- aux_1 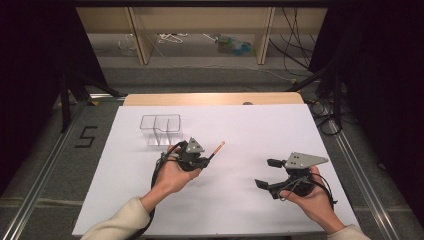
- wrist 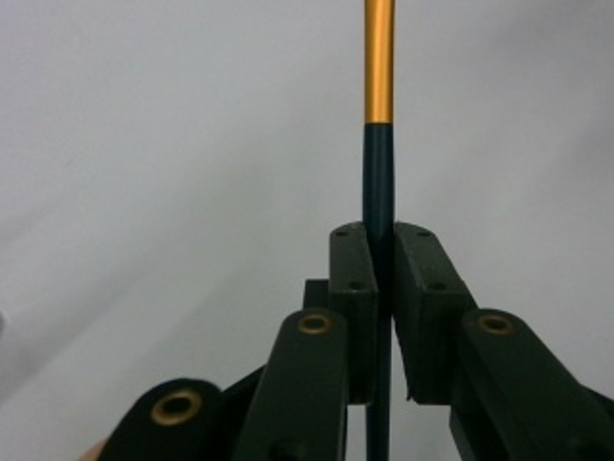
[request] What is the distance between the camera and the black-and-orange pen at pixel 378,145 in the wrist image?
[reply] 8.9 cm
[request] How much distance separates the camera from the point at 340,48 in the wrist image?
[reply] 24.4 cm
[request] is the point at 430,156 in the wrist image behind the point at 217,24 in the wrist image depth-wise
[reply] no
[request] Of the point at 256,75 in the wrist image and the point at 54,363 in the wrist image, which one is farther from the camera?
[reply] the point at 256,75 in the wrist image
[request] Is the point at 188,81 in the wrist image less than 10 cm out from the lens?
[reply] no
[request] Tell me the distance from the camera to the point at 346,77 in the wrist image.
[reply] 23.3 cm
